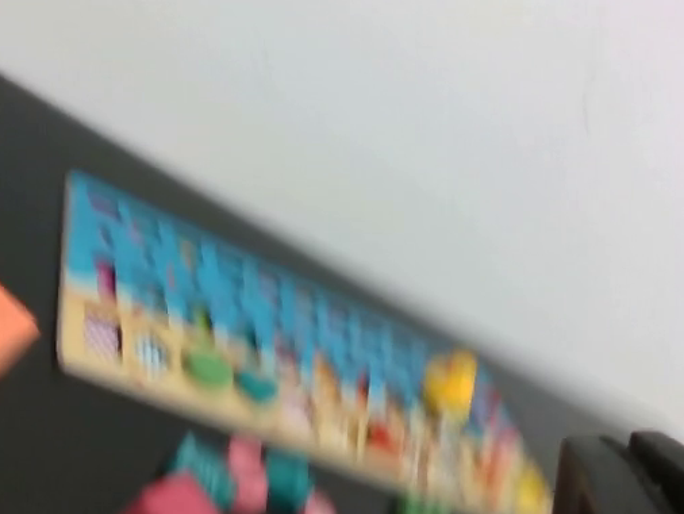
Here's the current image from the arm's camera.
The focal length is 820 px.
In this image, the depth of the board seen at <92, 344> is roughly four hundred seventy-three millimetres.
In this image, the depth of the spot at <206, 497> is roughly three hundred ninety-seven millimetres.
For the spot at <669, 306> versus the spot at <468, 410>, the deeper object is the spot at <669, 306>.
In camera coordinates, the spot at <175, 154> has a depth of seven hundred twenty-nine millimetres.
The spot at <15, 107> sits six hundred fourteen millimetres from the camera.
